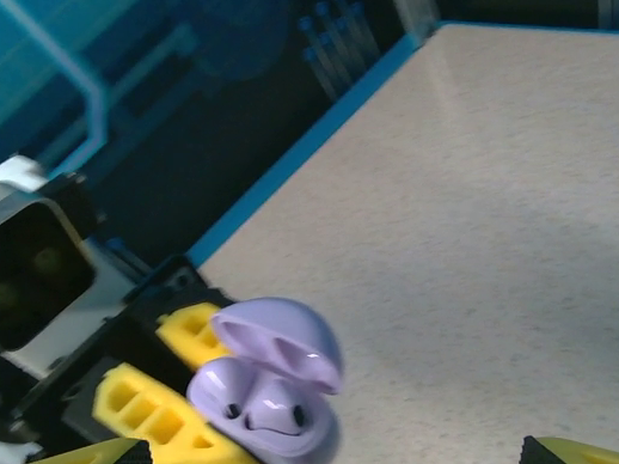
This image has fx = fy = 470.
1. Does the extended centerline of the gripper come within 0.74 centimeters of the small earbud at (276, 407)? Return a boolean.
False
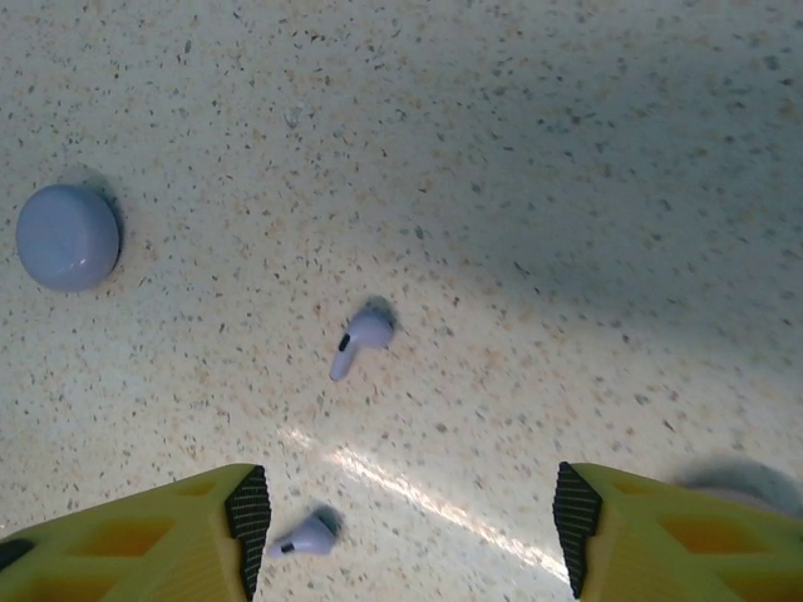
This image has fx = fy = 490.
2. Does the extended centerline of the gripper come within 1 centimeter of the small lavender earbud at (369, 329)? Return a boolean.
False
